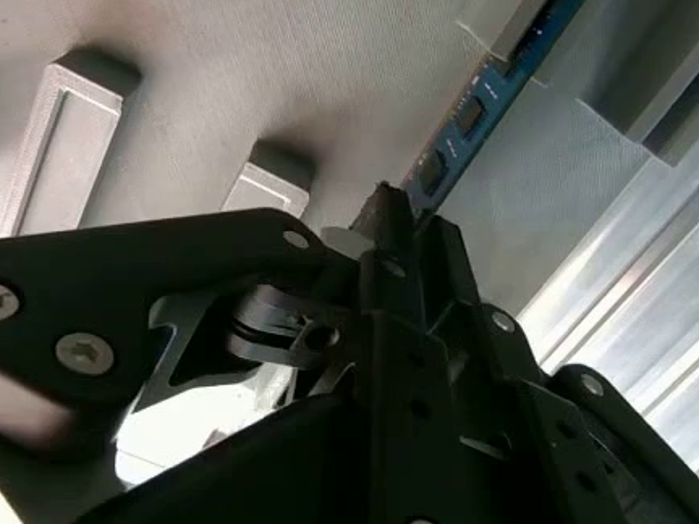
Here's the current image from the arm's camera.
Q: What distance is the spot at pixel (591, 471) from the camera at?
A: around 0.088 metres
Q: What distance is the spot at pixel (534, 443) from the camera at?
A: around 0.090 metres
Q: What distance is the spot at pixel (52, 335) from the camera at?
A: around 0.076 metres
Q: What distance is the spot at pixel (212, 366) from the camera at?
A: around 0.108 metres
